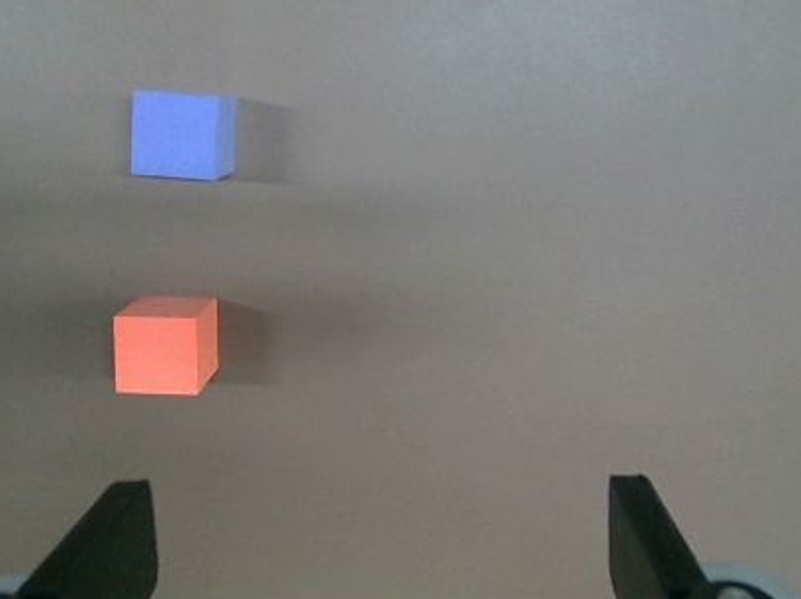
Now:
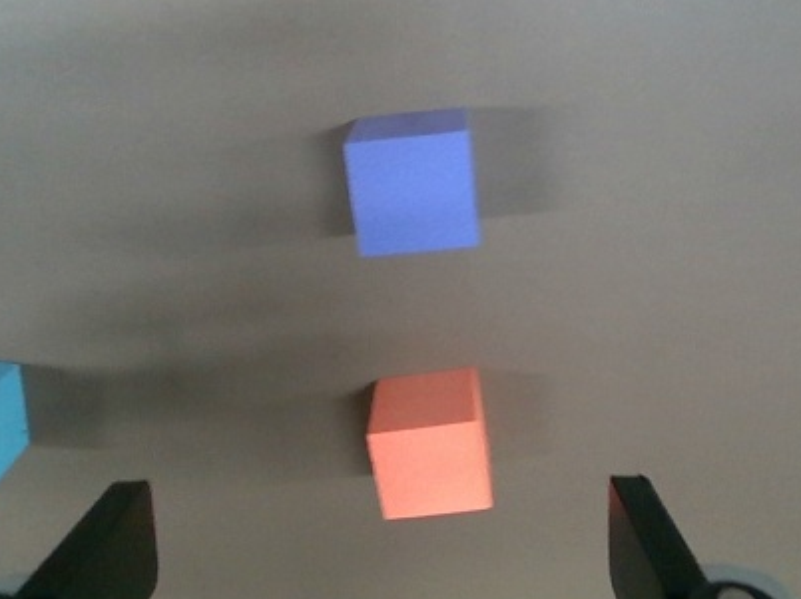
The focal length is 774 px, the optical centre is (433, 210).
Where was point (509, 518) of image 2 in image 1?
[231, 436]
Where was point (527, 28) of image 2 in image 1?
[288, 48]
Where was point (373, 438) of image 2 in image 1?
[117, 320]
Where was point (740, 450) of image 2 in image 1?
[416, 402]
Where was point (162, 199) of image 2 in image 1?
[8, 125]
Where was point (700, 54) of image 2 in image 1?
[404, 86]
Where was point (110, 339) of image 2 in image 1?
out of view
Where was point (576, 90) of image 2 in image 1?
[317, 97]
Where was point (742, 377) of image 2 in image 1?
[420, 338]
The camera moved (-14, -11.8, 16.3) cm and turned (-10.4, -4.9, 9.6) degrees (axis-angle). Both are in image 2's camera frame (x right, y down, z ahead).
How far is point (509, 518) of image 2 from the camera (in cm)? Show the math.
Match in image 1: (231, 436)
Lens distortion: small
With the camera's turn undone = (231, 436) rotated by (10.4, 4.9, -9.6) degrees = (333, 311)
Shift in y = 311 - 518 = -207 px
Pixels from centre = 311 - 210 = 101 px
Depth = (focal length · move down - pixels from centre · move ahead) / shift = (774 · (-11.8) - 101 · 16.3) / (-207) = (-9133.2 - 1646.3) / (-207) = -10779.5 / (-207) = 52.1 cm
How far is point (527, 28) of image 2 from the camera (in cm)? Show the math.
Match in image 1: (288, 48)
Lens distortion: small
With the camera's turn undone = (288, 48) rotated by (10.4, 4.9, -9.6) degrees = (312, -79)
Shift in x = 312 - 527 = -215 px
Pixels from centre = 312 - 433 = -121 px
Depth = (focal length · move right - pixels from centre · move ahead) / shift = (774 · (-14) - (-121) · 16.3) / (-215) = (-10836 - (-1972.3)) / (-215) = -8863.7 / (-215) = 41.2 cm
